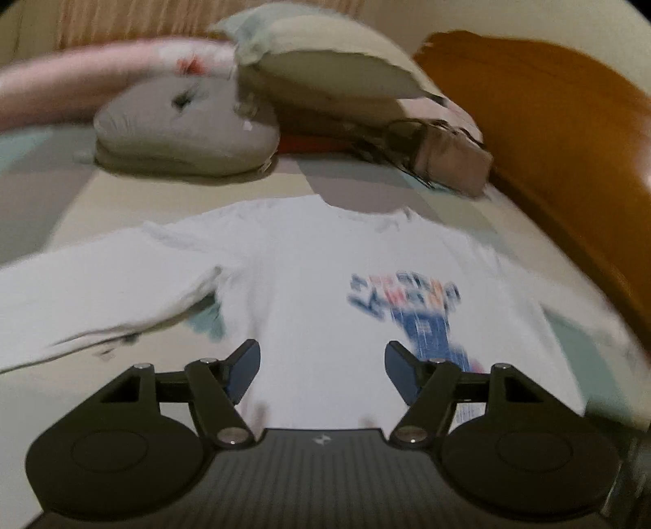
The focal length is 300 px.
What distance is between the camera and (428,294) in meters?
0.33

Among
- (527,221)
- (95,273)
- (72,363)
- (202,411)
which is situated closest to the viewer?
(202,411)

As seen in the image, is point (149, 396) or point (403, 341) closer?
point (149, 396)

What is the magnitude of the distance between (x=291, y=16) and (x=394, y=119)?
372mm

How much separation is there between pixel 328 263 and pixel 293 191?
0.16 metres

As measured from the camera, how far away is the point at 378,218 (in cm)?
42.7

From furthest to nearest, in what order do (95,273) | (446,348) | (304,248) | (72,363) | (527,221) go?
(527,221) → (304,248) → (446,348) → (95,273) → (72,363)

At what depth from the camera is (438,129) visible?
0.62m

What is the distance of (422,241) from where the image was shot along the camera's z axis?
1.365 ft

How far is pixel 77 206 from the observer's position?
10.94 inches

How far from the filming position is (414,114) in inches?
26.78

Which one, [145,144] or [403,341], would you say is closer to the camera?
[403,341]

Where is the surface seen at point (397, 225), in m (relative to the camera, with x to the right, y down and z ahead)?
(0.107, -0.071, 0.428)

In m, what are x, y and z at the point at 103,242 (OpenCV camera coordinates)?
(-0.222, -0.032, 0.247)

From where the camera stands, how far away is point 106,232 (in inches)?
10.38

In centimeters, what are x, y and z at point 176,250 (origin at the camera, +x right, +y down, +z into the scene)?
(-14.5, -2.4, 27.6)

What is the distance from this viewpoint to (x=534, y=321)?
346 mm

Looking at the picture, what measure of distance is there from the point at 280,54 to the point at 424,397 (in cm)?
49.4

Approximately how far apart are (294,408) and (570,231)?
0.86 metres

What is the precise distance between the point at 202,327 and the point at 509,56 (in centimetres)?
138.3

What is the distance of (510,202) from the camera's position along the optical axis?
80.2 cm

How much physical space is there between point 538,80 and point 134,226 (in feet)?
4.07

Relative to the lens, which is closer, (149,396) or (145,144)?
(149,396)
